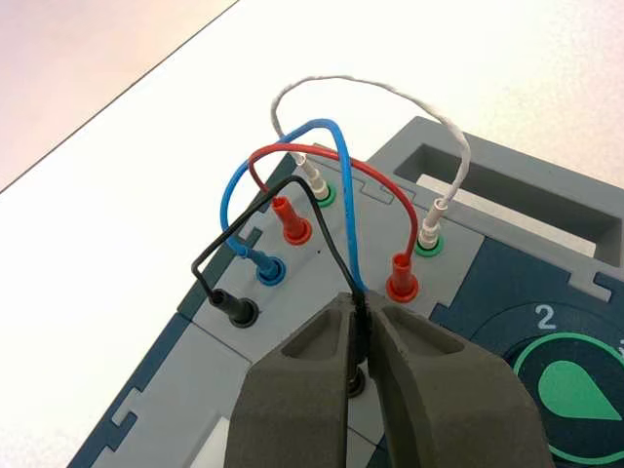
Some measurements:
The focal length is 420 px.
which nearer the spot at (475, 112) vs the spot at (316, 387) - The spot at (316, 387).
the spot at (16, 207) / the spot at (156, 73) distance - 6.7 inches.
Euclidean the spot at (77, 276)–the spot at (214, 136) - 6.0 inches.
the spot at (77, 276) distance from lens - 12.9 inches.
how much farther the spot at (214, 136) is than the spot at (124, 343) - 2.4 inches.
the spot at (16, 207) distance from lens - 14.6 inches.
